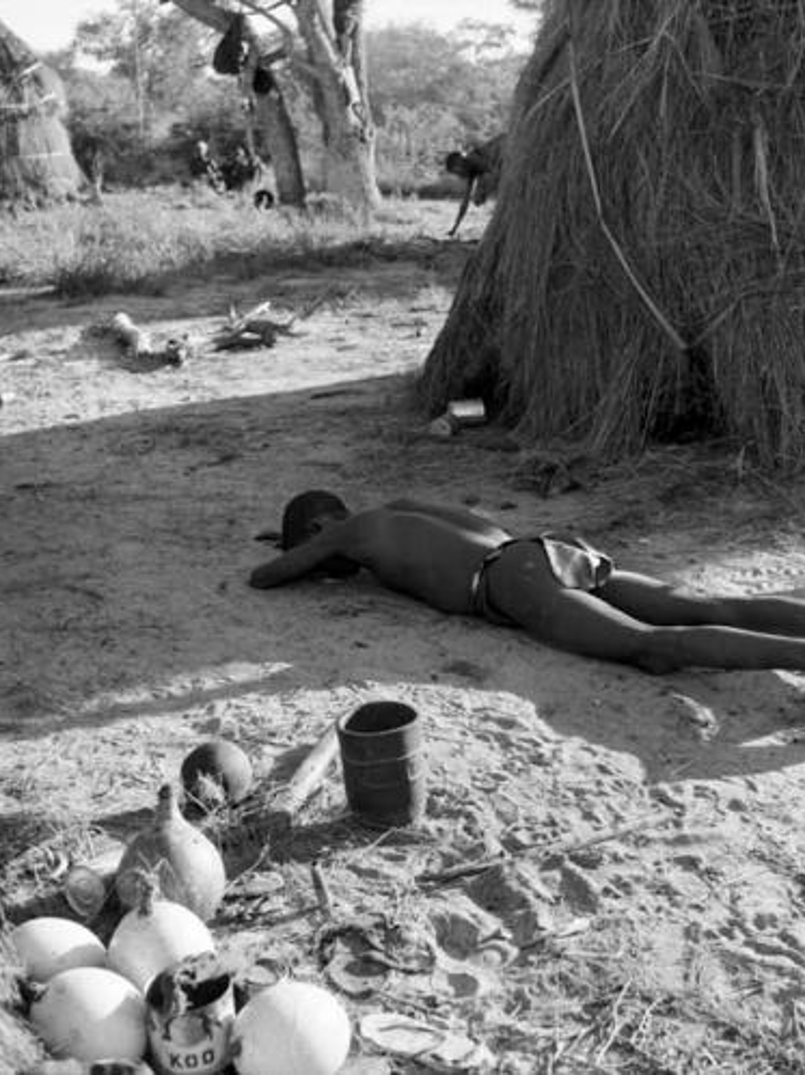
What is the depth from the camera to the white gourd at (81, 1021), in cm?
226.2
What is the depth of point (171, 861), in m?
2.707
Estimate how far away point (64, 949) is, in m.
2.467
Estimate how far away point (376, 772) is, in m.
3.139
